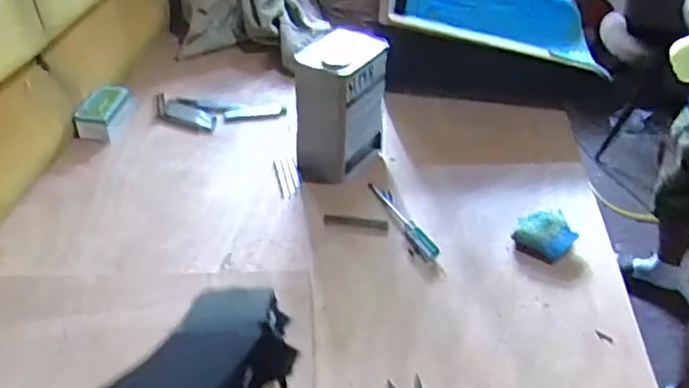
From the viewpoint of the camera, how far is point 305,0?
175.5cm

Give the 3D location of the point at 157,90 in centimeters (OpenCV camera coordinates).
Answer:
(-43.6, -24.1, 137.6)

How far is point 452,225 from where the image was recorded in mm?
1018

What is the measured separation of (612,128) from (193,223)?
6.584 ft

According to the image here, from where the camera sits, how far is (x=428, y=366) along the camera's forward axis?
791 millimetres

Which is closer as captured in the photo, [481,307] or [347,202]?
[481,307]

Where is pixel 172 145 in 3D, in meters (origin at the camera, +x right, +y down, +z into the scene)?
(-0.348, -0.099, 1.197)

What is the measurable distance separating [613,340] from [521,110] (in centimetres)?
58.2

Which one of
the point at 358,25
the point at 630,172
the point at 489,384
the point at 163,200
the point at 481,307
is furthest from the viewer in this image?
the point at 630,172

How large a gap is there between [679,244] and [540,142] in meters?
0.73

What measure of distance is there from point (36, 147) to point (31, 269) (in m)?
0.29

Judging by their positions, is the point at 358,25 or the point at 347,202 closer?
the point at 347,202

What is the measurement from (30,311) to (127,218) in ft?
0.75

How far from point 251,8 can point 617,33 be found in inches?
63.71

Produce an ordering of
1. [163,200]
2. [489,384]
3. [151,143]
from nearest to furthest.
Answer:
[489,384] < [163,200] < [151,143]

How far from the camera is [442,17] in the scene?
162.9 centimetres

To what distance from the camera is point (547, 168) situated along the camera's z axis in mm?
1210

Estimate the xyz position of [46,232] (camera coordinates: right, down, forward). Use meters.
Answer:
(-0.499, 0.065, 0.988)

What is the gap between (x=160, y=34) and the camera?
1.55 meters

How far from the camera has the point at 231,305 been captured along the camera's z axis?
19.6 centimetres

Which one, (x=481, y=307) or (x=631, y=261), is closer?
(x=481, y=307)

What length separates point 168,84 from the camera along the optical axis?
139.5 cm

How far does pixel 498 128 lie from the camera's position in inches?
51.91
